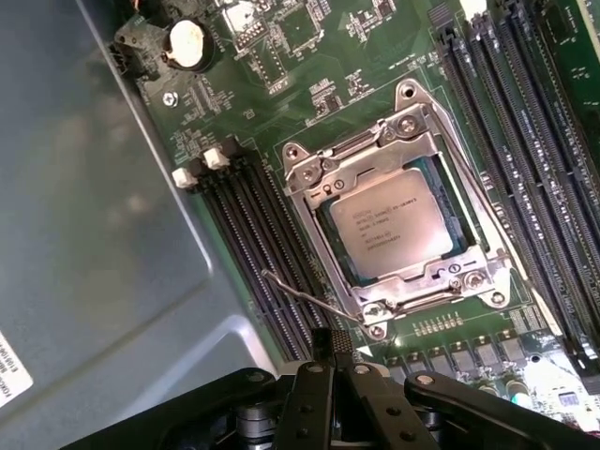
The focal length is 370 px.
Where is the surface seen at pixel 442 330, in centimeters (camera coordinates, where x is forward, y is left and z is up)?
(16.7, -6.4, -4.6)

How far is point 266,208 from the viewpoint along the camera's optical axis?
0.18m

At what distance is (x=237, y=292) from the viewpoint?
197 millimetres

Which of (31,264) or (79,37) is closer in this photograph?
(31,264)

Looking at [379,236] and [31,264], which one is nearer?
[31,264]

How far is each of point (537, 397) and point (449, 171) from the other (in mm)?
108

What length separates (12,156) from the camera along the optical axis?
12.5 cm

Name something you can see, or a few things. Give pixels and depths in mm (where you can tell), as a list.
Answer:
- green motherboard (308, 57): 157 mm
- cpu (388, 226): 156 mm
- thin wire lever (301, 294)
- long black connector strips (248, 230): 183 mm

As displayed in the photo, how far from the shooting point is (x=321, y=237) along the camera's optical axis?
17.1 centimetres

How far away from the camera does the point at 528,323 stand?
155 mm

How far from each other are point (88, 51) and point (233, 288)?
134 millimetres

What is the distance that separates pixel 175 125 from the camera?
0.19 m

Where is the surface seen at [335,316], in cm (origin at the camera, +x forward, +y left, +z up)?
(18.2, -1.7, -4.3)

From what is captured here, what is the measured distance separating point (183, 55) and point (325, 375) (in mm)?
150

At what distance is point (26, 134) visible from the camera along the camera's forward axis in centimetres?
13.2

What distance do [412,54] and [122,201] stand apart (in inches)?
5.27

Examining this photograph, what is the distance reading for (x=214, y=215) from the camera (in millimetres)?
186

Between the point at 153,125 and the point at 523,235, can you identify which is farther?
the point at 153,125
